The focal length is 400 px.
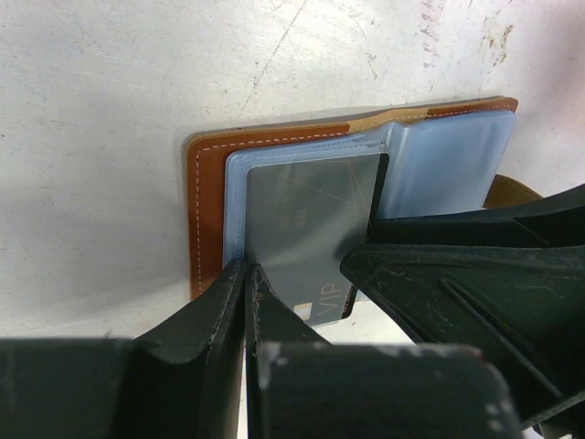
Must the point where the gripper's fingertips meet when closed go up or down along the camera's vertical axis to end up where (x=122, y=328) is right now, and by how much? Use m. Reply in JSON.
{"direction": "down", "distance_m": 0.022}

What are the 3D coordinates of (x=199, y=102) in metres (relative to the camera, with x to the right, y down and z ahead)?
(-0.027, -0.034, 0.115)

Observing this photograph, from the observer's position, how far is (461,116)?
0.17 m

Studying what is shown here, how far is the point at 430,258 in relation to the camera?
5.64 inches

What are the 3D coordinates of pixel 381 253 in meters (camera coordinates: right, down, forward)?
(0.033, 0.013, 0.151)

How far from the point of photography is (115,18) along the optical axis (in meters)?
0.09

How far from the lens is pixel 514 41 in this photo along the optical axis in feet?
0.58

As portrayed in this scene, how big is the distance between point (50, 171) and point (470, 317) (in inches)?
5.51

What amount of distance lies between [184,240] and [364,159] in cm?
7.4

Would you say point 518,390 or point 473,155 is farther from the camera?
point 473,155

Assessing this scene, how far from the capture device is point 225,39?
11.0 cm

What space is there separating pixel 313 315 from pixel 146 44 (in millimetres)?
130

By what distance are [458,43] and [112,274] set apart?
155 millimetres

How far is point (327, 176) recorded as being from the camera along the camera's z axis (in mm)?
148

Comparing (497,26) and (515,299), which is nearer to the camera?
(515,299)

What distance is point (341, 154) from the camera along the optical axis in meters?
0.15

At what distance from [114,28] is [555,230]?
0.537 ft

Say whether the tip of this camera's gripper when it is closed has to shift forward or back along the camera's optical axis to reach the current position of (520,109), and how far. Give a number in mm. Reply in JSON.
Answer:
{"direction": "forward", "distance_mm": 58}

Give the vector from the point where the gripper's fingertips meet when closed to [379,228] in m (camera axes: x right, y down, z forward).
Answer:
(0.055, -0.015, 0.024)

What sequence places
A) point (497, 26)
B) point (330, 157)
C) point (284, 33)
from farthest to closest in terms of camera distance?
point (497, 26) > point (330, 157) > point (284, 33)

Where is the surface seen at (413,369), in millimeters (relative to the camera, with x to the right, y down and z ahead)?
(10, 12, 32)

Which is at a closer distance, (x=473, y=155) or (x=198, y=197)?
(x=198, y=197)

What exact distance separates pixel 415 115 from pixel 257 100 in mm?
72

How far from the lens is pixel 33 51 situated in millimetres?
87

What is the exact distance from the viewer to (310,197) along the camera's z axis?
0.15 meters

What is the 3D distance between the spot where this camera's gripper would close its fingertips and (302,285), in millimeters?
31

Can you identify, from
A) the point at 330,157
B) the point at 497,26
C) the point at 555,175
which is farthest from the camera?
the point at 555,175
